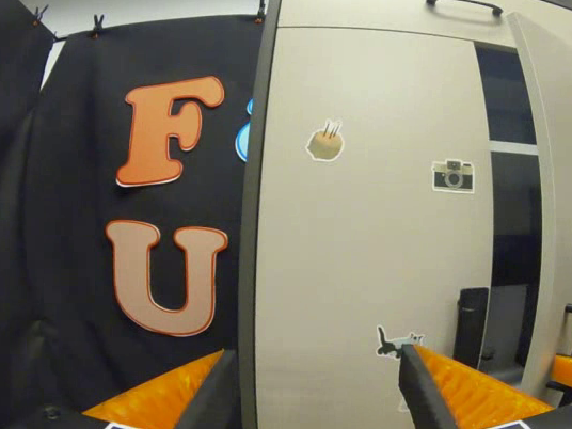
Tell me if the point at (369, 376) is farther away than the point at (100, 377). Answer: no
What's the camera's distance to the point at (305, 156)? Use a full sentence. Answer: The range from the camera to the point at (305, 156) is 13.8 inches.
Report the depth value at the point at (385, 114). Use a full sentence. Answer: Seen from the camera, the point at (385, 114) lies at a depth of 13.5 inches.
